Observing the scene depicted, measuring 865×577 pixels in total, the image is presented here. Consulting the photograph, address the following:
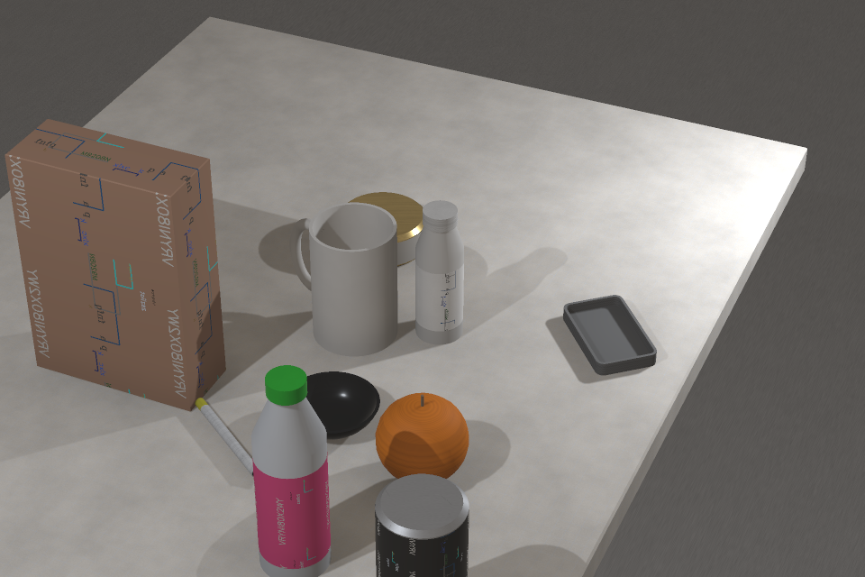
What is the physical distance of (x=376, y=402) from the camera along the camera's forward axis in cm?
154.5

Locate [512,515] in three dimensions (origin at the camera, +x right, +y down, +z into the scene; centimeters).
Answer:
(6.3, 17.9, 146.8)

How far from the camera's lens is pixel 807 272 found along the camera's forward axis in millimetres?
3068

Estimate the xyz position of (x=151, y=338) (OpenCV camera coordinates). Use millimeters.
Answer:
(-232, 41, 1538)

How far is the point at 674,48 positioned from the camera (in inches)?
145.14

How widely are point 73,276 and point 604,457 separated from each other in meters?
0.462

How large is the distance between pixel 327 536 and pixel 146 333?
0.256 metres

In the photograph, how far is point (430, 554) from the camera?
1.286 meters

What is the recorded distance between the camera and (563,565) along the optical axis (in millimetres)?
1423

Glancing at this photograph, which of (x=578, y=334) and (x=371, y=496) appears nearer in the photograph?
(x=371, y=496)

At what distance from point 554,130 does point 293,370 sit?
688 millimetres

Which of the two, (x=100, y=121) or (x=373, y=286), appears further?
(x=100, y=121)

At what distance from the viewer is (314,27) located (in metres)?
3.750

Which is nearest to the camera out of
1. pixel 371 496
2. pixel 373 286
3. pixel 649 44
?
pixel 371 496

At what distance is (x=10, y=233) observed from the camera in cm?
178.4

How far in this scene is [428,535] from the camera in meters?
1.277

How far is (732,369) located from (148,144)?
1.541 metres
